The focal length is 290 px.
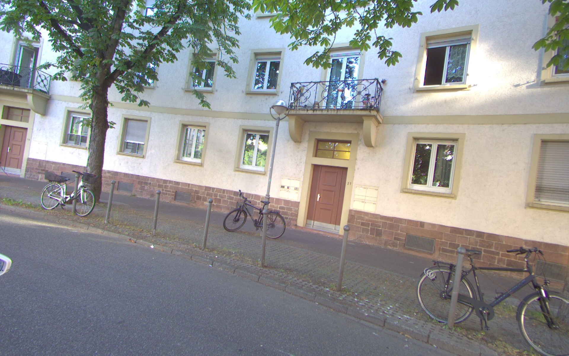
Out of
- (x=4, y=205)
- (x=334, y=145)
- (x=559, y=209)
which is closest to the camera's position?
(x=559, y=209)

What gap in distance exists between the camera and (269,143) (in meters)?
11.2

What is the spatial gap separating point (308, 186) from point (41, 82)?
1380cm

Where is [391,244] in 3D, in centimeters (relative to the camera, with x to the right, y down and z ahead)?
(323, 171, 892)

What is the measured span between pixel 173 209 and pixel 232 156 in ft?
9.87

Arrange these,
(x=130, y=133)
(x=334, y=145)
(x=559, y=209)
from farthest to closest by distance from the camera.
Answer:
(x=130, y=133), (x=334, y=145), (x=559, y=209)

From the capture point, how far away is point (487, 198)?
306 inches

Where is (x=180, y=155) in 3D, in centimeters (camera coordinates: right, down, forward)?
(-461, -128, 1284)

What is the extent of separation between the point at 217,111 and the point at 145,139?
3725 millimetres

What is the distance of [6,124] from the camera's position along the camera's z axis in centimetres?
1396

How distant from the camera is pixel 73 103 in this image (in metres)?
13.8

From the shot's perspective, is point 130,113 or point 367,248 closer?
point 367,248

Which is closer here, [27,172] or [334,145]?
[334,145]

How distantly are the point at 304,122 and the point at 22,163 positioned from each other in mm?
13857

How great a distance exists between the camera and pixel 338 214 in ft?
33.3

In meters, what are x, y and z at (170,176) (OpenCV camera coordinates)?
(-5.04, -0.42, 12.75)

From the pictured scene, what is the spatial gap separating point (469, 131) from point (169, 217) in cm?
920

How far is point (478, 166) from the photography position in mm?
7974

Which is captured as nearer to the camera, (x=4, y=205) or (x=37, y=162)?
(x=4, y=205)

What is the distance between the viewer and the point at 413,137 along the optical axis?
8897 mm

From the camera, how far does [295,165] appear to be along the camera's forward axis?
35.4ft

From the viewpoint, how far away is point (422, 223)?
8545mm

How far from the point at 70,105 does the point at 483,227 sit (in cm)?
1719
